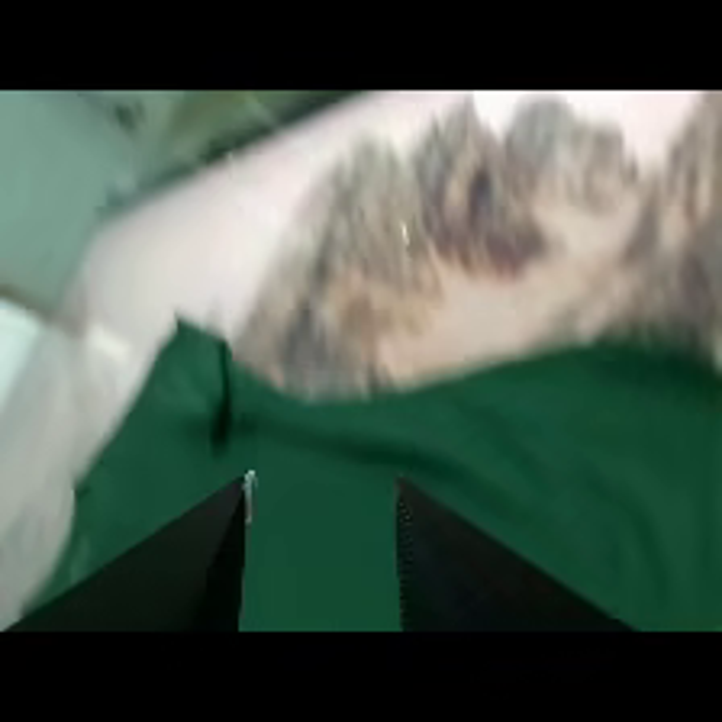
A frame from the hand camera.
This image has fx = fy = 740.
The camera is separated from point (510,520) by 40.7 cm.
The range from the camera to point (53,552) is 83.2 cm.
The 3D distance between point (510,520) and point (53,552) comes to 59.4 cm.
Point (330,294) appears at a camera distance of 68.4 cm.
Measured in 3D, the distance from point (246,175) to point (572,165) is 49.5 cm.
